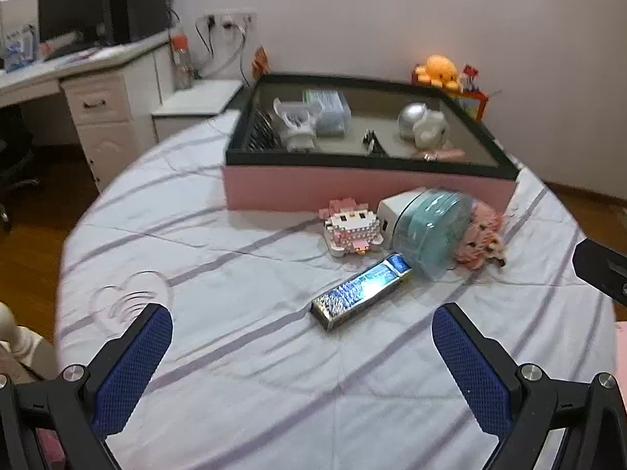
Does a 0.02 m opening suffice to grasp the white block toy at 353,231 across its width?
Answer: nope
The pink-sided box at 358,188 from the blue foil pack at 361,290, distance?
Answer: 0.095 m
Measure how far the pink block toy at 483,233 and the teal round case at 432,231 are from each other.
Answer: 0.056 m
